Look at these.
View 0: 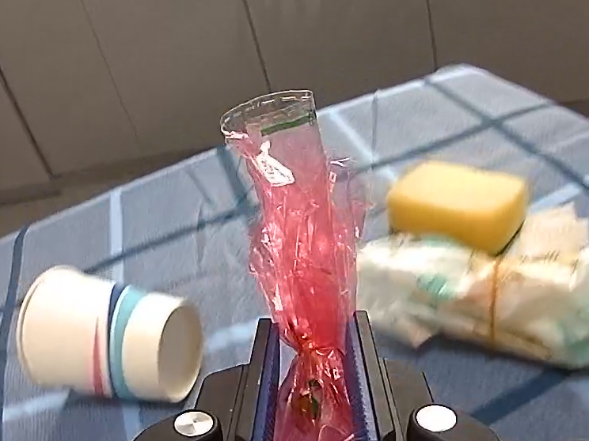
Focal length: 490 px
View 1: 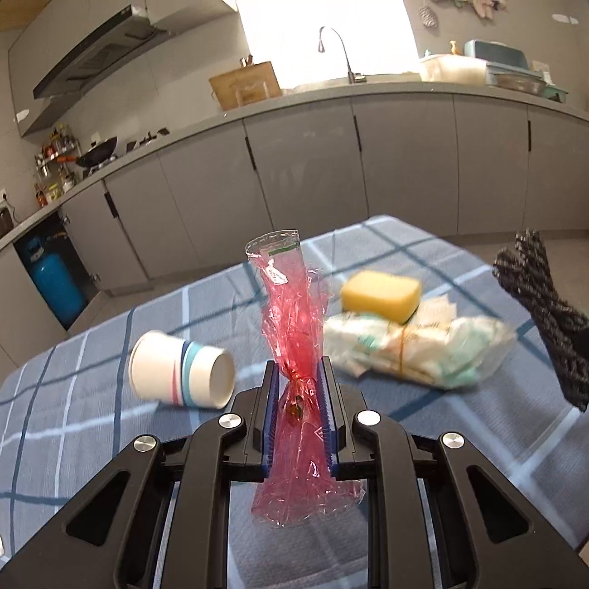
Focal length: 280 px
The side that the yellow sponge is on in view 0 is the right.
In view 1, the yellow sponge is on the right.
